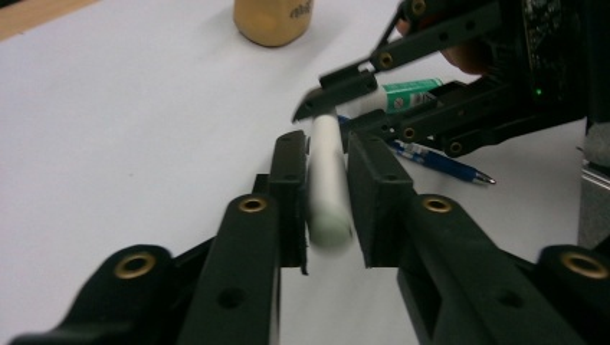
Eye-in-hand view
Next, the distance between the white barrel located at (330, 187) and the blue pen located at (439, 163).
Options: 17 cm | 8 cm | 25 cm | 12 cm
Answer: 17 cm
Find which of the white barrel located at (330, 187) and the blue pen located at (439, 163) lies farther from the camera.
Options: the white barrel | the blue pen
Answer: the blue pen
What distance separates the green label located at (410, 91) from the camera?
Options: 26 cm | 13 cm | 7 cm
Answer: 26 cm
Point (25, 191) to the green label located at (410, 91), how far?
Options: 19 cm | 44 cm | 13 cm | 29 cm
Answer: 29 cm
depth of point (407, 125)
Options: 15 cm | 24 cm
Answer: 15 cm
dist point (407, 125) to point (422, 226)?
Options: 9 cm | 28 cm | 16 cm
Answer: 9 cm
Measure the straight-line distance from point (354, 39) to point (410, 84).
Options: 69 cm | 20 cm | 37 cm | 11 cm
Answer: 11 cm
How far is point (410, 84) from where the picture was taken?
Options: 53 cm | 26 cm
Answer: 26 cm
